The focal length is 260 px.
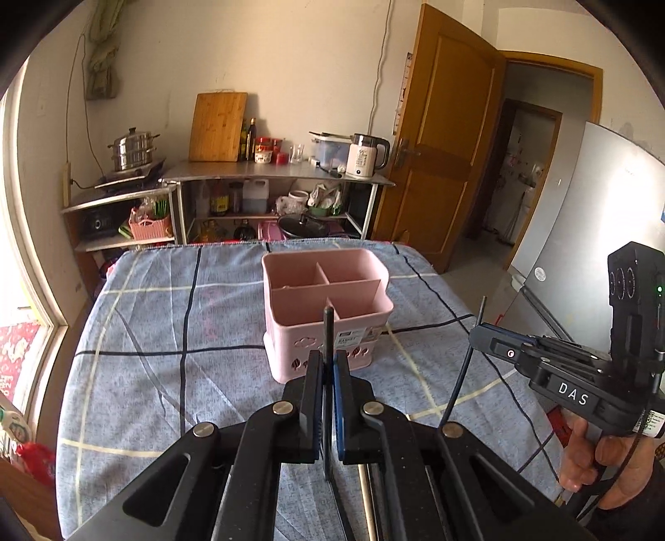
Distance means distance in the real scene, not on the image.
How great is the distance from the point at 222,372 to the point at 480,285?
7.706 feet

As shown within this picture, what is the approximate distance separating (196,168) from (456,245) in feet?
6.34

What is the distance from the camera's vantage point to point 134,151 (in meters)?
0.86

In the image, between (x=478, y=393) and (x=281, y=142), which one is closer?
(x=478, y=393)

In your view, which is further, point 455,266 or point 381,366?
point 455,266

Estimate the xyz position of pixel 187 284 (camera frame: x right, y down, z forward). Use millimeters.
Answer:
(-272, -12, 435)

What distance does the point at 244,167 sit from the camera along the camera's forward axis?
3.896 feet

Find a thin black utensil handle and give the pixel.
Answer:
(329, 328)

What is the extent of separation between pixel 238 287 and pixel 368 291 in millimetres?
250

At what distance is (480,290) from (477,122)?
1419 millimetres

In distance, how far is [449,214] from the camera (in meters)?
1.68

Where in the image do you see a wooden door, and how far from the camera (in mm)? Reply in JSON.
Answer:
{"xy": [439, 137], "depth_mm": 1257}

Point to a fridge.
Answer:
(590, 234)

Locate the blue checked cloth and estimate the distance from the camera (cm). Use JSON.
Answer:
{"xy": [166, 332], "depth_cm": 33.9}

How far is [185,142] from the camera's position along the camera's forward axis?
3.869 ft

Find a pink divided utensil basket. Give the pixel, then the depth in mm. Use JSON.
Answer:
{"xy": [298, 333], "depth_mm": 268}

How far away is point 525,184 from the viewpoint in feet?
9.01

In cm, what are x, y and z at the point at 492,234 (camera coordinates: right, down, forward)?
(236.2, -82.8, 309.6)

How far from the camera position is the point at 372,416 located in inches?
2.95

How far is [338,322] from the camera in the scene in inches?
10.95

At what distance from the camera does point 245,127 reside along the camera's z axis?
4.028 feet

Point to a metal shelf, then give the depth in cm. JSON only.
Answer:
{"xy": [279, 173], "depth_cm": 114.7}

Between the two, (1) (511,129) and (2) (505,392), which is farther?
(1) (511,129)
